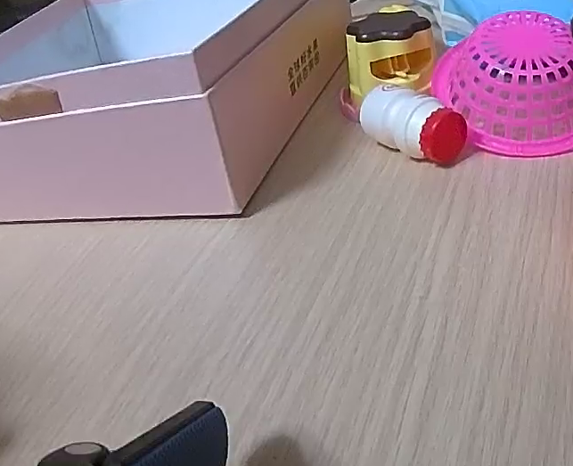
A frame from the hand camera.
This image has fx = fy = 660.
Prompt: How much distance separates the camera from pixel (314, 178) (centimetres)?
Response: 27.2

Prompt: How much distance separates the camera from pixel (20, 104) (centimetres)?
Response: 26.1

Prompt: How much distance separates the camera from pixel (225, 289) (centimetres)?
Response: 22.4

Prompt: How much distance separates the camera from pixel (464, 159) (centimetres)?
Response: 26.0

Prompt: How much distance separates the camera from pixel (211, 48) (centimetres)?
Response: 23.7

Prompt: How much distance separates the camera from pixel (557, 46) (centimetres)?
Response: 24.4

